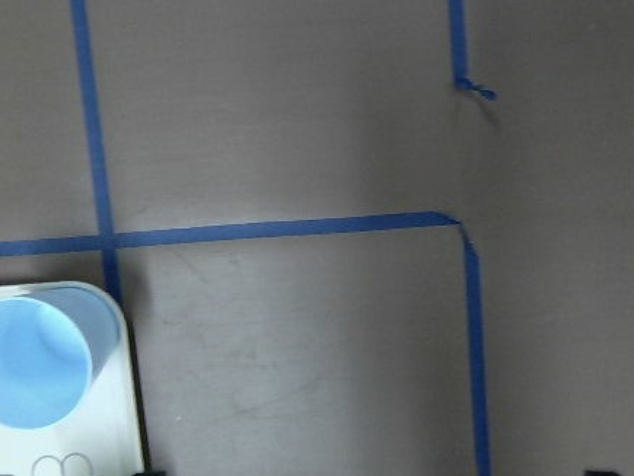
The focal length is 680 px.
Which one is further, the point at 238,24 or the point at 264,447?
the point at 264,447

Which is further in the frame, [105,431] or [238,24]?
[105,431]

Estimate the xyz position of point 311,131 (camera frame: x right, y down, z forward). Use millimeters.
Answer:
(-4, -69, 440)

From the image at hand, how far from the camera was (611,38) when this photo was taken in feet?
1.41

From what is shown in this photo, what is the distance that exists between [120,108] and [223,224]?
10.0 centimetres

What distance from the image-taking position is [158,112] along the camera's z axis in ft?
1.45

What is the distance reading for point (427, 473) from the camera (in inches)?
18.34

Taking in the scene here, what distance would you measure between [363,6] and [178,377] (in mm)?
274

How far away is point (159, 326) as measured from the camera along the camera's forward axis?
0.46 m

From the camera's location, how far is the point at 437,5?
0.43 m

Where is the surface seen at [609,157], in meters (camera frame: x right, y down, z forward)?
(0.191, -0.052, 0.439)

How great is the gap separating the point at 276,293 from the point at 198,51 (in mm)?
165

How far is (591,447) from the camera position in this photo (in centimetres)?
46.2

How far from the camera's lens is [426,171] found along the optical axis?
0.44m

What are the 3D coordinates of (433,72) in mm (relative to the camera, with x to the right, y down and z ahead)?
(75, -107, 435)

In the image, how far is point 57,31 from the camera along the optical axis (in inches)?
17.14

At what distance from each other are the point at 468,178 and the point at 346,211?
83 millimetres

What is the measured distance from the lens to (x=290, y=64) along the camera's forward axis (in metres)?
0.44

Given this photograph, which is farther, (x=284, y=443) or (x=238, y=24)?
(x=284, y=443)

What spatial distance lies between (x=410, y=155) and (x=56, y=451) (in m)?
0.32

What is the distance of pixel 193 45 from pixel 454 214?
201mm
